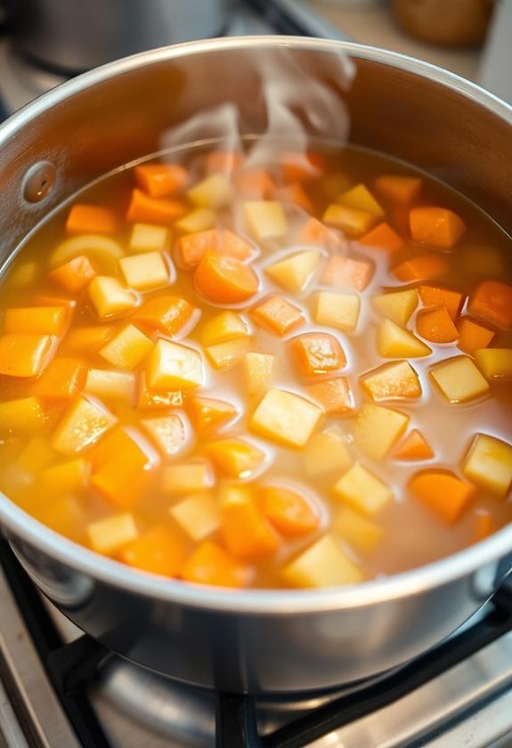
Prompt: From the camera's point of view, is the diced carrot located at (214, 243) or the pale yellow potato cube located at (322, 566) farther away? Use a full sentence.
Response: In terms of distance to the camera, between the pale yellow potato cube located at (322, 566) and the diced carrot located at (214, 243) the larger belongs to the diced carrot.

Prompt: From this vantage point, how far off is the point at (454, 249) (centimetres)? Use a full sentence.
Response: The camera's distance to the point at (454, 249) comes out to 49.1 centimeters.

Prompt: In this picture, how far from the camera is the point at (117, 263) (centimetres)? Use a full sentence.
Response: The distance from the camera to the point at (117, 263) is 48.7 centimeters.

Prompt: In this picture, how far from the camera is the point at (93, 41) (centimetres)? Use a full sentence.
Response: The point at (93, 41) appears at a camera distance of 53.6 centimeters.

